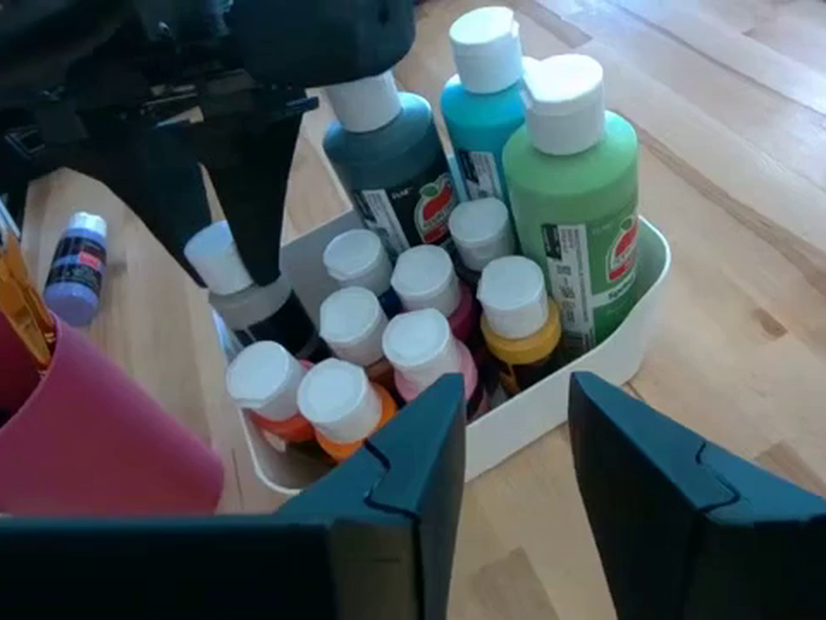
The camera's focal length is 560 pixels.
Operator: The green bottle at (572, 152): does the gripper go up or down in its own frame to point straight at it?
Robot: up
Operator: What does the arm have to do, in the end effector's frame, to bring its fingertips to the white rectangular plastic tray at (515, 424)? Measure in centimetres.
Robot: right: 0.7 cm, down: 8.7 cm and forward: 12.7 cm
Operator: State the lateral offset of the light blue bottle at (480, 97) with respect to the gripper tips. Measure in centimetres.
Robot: left: 0.9 cm
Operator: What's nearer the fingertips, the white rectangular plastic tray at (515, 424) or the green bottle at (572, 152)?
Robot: the green bottle
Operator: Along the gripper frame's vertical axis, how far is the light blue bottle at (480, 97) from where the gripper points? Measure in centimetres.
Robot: up: 5.4 cm
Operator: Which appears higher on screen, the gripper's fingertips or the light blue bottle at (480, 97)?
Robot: the light blue bottle at (480, 97)
